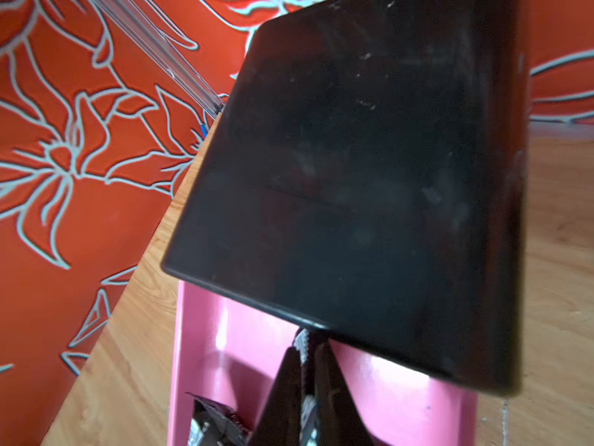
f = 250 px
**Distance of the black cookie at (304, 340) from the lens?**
10.1 cm

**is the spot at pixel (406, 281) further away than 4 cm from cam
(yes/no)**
yes

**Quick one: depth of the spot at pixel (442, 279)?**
8.4 cm

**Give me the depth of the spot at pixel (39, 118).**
38.7 cm

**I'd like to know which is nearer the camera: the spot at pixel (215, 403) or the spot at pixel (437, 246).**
the spot at pixel (437, 246)

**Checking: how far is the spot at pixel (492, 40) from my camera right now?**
11.0 cm

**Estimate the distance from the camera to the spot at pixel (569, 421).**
17.2 cm

